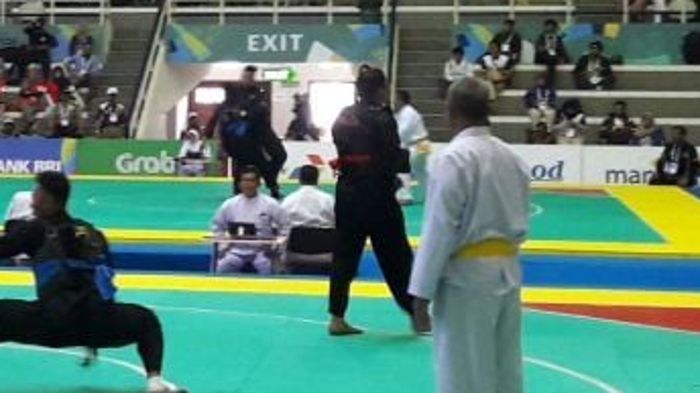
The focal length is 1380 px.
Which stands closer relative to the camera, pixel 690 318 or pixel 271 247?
pixel 690 318

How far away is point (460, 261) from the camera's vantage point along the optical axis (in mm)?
6023

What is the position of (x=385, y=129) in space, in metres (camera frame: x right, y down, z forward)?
(0.24, -0.46, 9.53)

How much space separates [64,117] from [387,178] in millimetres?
17787

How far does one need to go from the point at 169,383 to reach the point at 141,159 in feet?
57.5

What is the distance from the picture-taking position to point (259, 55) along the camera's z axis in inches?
1149

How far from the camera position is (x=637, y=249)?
14358mm

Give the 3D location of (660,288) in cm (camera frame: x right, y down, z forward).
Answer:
(282, 83, 1278)

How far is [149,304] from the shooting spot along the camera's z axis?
11.0 meters

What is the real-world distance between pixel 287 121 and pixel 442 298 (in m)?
26.9

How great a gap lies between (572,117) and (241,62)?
7572 millimetres

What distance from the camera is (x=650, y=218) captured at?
58.1 feet

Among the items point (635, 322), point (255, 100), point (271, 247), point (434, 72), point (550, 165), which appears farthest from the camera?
point (434, 72)

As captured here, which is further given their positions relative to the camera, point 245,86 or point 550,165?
point 550,165

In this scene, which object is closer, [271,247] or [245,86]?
[271,247]

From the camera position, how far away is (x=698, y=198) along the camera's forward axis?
20.7 meters

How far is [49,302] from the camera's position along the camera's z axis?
7290mm

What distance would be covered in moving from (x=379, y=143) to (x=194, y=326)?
6.38ft

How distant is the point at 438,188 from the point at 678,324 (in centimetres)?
500

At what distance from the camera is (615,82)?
27602 millimetres

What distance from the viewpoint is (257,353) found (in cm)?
909

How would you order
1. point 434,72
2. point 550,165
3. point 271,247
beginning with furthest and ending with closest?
1. point 434,72
2. point 550,165
3. point 271,247

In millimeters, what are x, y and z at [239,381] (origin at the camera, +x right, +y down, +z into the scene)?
(-661, 1104, 8212)
